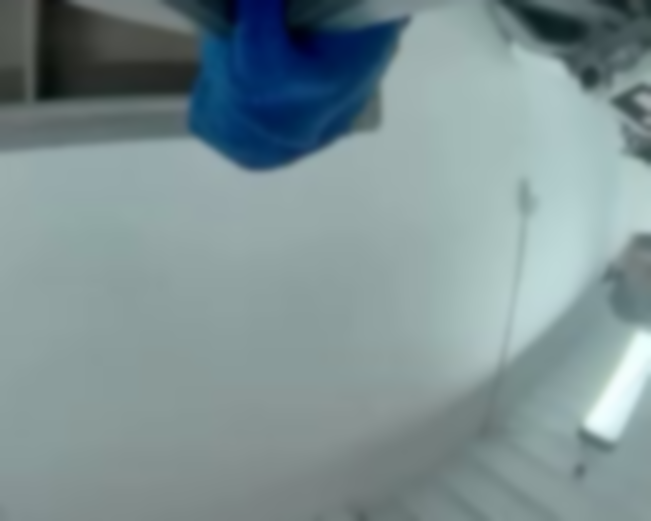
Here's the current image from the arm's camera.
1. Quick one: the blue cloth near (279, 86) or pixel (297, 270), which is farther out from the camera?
Pixel (297, 270), I'd say.
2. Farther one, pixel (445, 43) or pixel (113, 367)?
I think pixel (445, 43).
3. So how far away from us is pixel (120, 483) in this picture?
Depth: 72.9 cm.
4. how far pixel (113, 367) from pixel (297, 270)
47.3 cm
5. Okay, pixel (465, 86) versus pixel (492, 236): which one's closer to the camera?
Pixel (465, 86), I think.
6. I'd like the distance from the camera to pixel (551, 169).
About 155.0 cm.
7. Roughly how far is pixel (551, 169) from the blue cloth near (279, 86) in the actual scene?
Roughly 188.0 cm in a straight line.
